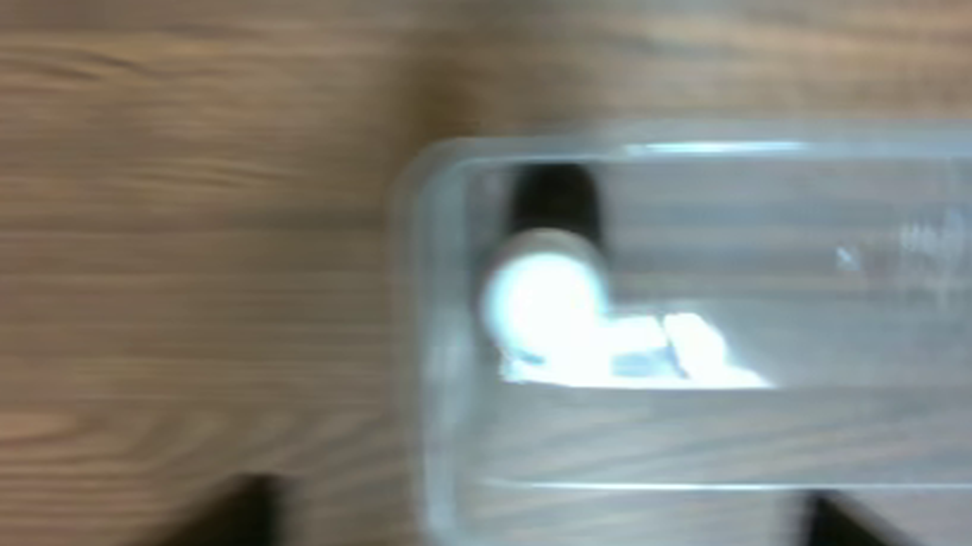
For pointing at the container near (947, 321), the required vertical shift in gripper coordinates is down.
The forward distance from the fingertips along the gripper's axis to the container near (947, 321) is 19.9 cm.
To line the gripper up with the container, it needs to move 16.9 cm to the right.
